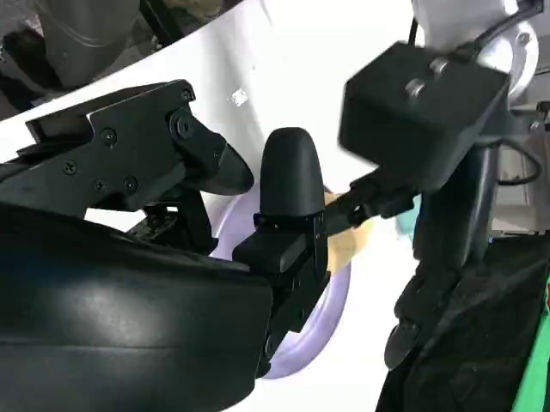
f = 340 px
### I'd like the distance from the camera to pixel [424, 88]. Give it in mm. Use a full sentence.
The distance between the lens and pixel [424, 88] is 129 mm.

### What depth would a depth sensor at the camera report for pixel [427, 261], in mm? Use a full sentence.
Pixel [427, 261] is at a depth of 207 mm.

### i need the depth for pixel [430, 255]
Give it in mm. Use a full sentence.
The camera sees pixel [430, 255] at a depth of 205 mm.

### Guess how far pixel [380, 101] is from the lens. Give it in mm. Use a full sentence.
The depth of pixel [380, 101] is 127 mm.

### I want to know how far pixel [331, 215] is from the camera. Give it in mm. Use a full sentence.
The range from the camera to pixel [331, 215] is 211 mm.

### Give the depth of pixel [495, 78] relative to the camera. Give it in mm. Use a full sentence.
The range from the camera to pixel [495, 78] is 131 mm.

### What is the distance between the camera and pixel [518, 45], in mm? Use a full sentence.
Looking through the camera, pixel [518, 45] is about 174 mm away.

